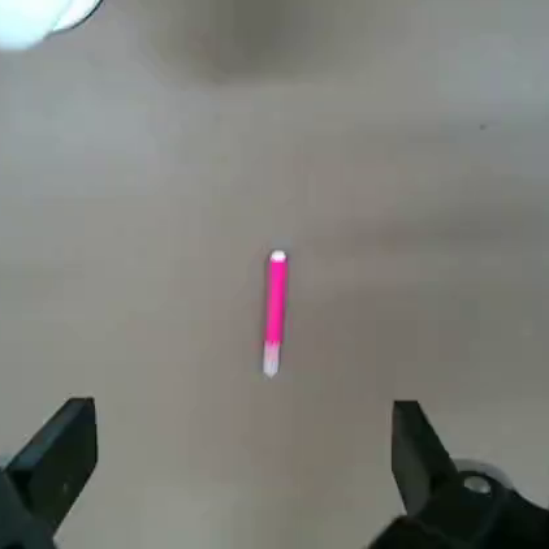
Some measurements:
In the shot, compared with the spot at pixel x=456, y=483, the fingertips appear higher.
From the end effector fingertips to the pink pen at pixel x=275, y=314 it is 36.4 centimeters.
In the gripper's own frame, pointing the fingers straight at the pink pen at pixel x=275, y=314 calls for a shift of 0.3 centimeters to the right and 6.7 centimeters down.
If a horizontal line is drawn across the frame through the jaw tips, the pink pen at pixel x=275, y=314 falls above it.
